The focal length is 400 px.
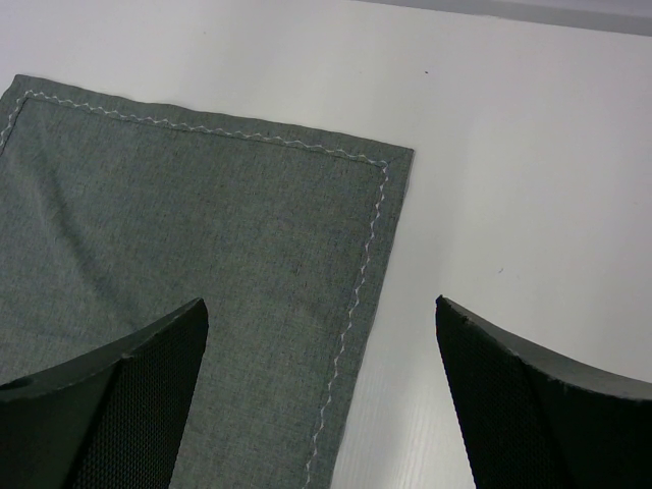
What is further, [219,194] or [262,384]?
[219,194]

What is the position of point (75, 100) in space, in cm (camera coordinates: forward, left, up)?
(45.8, 28.8, 16.9)

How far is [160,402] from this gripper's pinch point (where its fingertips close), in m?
0.064

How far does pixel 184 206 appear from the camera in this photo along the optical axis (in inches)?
16.19

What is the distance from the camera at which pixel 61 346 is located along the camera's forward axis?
0.396m

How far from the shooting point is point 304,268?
0.383 metres

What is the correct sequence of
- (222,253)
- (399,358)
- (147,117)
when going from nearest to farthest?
1. (399,358)
2. (222,253)
3. (147,117)

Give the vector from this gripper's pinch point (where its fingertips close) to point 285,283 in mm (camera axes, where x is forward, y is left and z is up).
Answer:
(234, 35, -16)

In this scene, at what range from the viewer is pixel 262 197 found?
0.401 m

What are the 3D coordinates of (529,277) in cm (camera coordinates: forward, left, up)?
(35.5, -18.4, -2.9)

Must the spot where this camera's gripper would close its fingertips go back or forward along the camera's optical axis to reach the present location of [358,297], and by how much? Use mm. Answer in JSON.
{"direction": "forward", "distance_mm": 222}

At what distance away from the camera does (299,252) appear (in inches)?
15.21

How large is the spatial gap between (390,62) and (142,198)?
0.299 m

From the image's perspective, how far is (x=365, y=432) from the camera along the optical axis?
34.7 centimetres

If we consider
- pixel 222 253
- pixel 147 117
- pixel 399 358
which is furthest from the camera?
pixel 147 117

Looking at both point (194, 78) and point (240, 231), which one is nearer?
point (240, 231)

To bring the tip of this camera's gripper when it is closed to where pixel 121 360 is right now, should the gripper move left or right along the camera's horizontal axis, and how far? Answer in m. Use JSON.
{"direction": "left", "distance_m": 0.042}

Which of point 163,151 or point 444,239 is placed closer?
point 444,239

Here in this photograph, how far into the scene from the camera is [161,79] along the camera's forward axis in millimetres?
449

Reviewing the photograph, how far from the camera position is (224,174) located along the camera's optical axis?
0.413m

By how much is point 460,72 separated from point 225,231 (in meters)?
0.289

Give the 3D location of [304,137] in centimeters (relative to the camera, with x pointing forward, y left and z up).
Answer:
(40.8, 2.0, 11.1)

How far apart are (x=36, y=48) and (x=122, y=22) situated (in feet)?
0.375

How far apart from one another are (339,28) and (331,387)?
14.73 inches

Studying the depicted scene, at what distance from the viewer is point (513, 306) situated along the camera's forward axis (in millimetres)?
352

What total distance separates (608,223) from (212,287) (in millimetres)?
374

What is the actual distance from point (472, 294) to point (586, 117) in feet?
0.675
